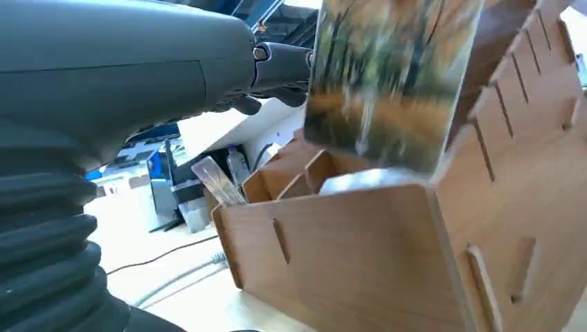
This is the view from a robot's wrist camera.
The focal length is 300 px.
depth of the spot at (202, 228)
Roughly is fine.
82 cm
